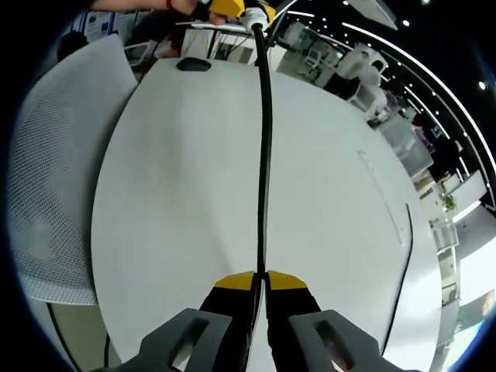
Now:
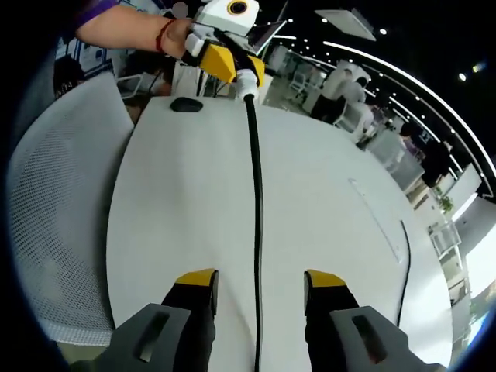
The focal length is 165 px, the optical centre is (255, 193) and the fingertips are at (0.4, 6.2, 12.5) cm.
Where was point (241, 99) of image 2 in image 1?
[248, 30]
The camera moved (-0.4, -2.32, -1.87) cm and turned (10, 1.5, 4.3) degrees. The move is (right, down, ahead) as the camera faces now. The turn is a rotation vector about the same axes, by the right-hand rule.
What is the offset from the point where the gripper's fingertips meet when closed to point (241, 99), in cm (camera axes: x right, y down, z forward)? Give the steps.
In image 1: (248, 30)
Lens distortion: too large to triangulate
Depth: about 10.7 cm
Right of the camera: about -1.1 cm
Down from the camera: about -6.9 cm
Offset = (right, down, depth) - fingertips = (-1.1, -6.9, 10.7) - (0.4, 6.2, 12.5) = (-1.5, -13.1, -1.8) cm
Would closing now pinch that exact spot? no
